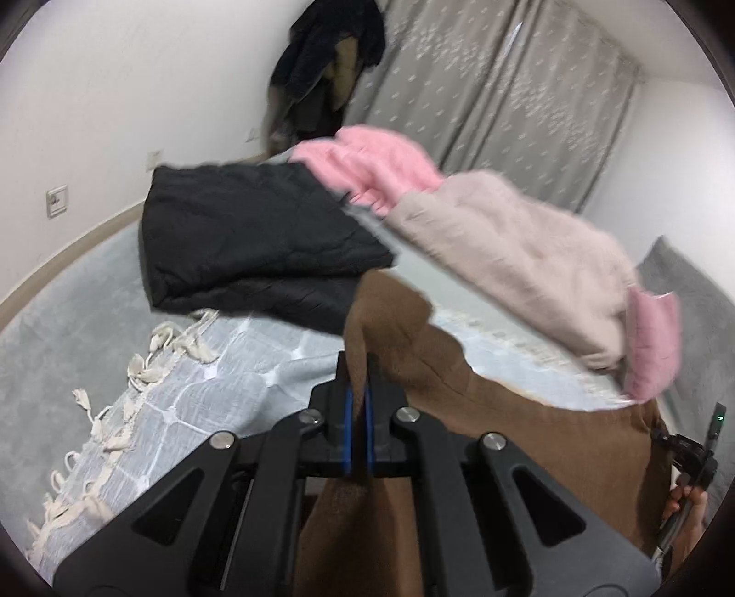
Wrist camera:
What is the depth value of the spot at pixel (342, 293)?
About 0.335 metres
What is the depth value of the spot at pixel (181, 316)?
About 0.247 metres
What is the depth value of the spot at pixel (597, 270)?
About 0.620 metres
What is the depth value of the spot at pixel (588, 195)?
About 1.572 metres
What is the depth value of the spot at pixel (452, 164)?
About 1.715 metres
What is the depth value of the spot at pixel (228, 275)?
About 0.267 metres
